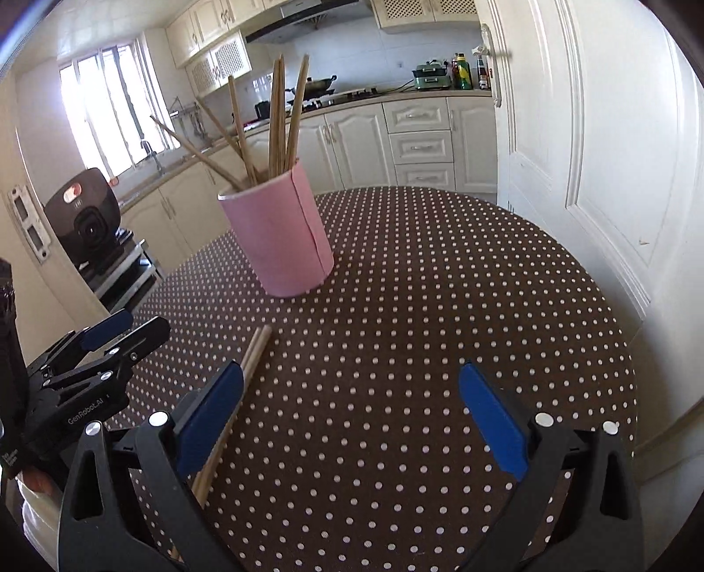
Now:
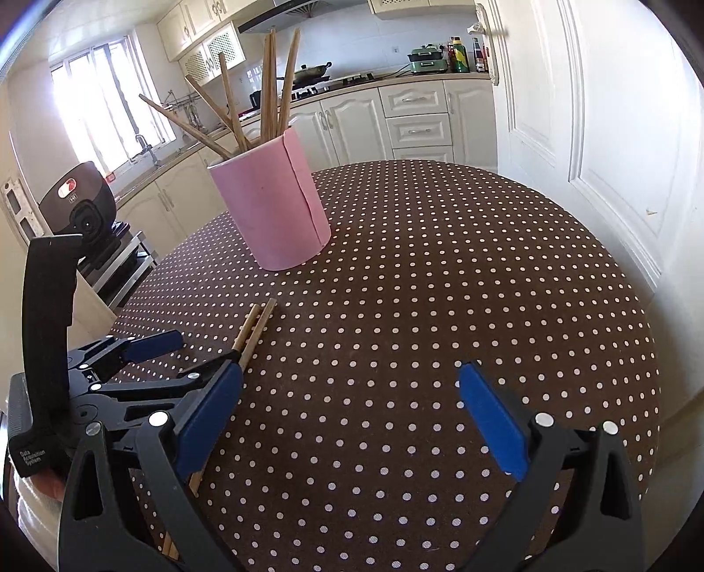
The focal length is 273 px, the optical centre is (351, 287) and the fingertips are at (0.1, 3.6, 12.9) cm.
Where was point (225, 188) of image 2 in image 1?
[234, 218]
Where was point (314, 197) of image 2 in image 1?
[319, 229]
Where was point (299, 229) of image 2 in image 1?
[304, 259]
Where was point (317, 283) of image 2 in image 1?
[321, 312]
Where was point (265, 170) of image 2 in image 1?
[273, 204]
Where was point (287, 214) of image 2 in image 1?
[292, 245]
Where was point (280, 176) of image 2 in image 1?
[288, 209]
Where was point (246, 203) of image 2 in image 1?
[254, 233]
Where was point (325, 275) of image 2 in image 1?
[328, 304]
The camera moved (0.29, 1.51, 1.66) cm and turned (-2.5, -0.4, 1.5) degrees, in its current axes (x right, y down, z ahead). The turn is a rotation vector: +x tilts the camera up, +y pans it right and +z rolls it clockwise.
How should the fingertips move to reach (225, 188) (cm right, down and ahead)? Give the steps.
In image 1: (234, 218)
Lens distortion: too large to triangulate
Depth by eye ≈ 18.6 cm
Right of the camera ≈ -9.9 cm
Down from the camera ≈ -7.7 cm
Offset = (right, down, depth) - fingertips = (-9.9, -7.7, 18.6) - (0.1, 3.6, 12.9) = (-10.0, -11.3, 5.7) cm
Would the fingertips close on that exact spot? no
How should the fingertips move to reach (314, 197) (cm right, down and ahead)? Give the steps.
In image 1: (319, 229)
Lens distortion: too large to triangulate
Depth by eye ≈ 22.7 cm
Right of the camera ≈ -3.3 cm
Down from the camera ≈ -7.8 cm
Offset = (right, down, depth) - fingertips = (-3.3, -7.8, 22.7) - (0.1, 3.6, 12.9) = (-3.4, -11.4, 9.8) cm
Would the fingertips close on that exact spot? no
